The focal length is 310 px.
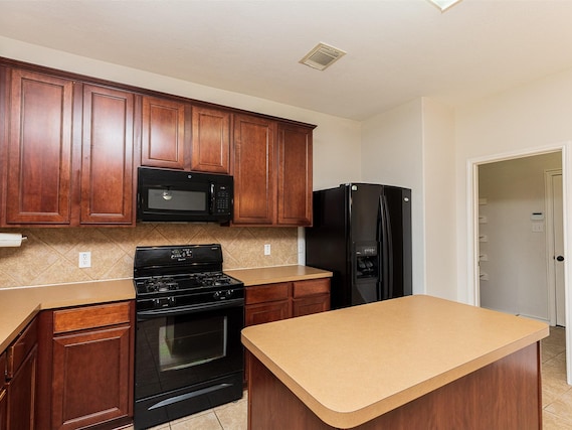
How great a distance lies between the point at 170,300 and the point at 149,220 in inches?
25.1

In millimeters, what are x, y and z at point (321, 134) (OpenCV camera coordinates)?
(424, -967, 3706)

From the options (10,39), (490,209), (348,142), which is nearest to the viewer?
(10,39)

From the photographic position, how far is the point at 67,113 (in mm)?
2112

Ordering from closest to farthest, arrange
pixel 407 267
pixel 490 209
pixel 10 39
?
pixel 10 39 → pixel 407 267 → pixel 490 209

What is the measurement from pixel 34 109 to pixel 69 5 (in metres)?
0.68

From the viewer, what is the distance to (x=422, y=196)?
3.14m

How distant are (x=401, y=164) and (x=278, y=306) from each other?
6.68 ft

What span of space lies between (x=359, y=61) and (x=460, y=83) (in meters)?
1.11

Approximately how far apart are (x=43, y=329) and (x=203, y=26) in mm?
2136

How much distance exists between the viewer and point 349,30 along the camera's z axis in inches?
82.8

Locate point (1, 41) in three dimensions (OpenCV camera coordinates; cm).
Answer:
(-204, -124, 222)

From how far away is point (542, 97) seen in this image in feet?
9.09

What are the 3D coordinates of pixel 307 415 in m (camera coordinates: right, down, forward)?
(0.07, 0.66, 1.01)

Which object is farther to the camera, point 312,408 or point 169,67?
point 169,67

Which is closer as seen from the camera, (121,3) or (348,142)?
(121,3)

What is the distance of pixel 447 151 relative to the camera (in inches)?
134

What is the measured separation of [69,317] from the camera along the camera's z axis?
1.88m

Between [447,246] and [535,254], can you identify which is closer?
[447,246]

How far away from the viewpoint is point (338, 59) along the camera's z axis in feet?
8.13

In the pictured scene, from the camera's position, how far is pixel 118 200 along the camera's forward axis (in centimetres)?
227

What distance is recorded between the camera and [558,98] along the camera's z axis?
105 inches

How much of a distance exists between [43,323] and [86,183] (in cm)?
92
